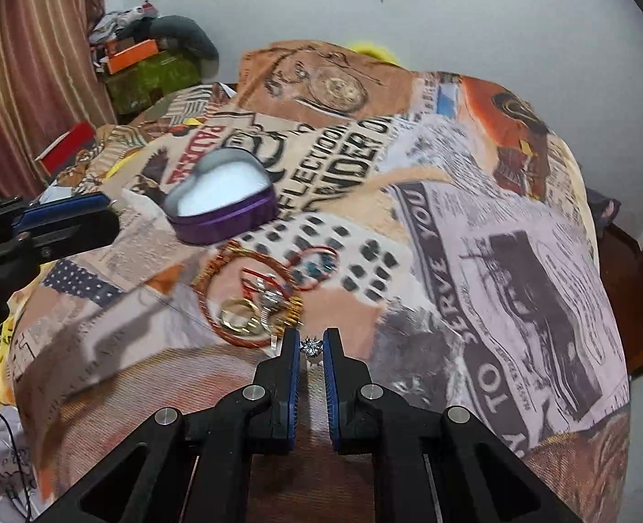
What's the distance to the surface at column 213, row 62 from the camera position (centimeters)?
Approx. 131.8 centimeters.
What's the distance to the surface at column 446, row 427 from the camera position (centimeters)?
Approx. 6.2 centimeters.
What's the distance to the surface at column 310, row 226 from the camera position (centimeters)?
Approx. 18.1 centimeters.
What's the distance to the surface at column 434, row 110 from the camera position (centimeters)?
Approx. 52.8 centimeters.
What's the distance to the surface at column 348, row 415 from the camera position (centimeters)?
Approx. 7.2 centimeters.
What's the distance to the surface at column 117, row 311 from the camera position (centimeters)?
Approx. 14.2 centimeters.
